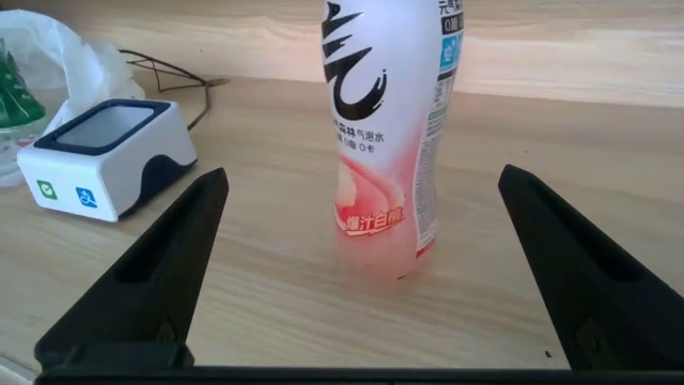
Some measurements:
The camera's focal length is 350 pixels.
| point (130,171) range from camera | 281mm |
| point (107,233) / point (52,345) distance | 253mm |
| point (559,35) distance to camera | 395mm |
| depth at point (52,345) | 61mm |
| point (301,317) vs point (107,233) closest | point (301,317) |
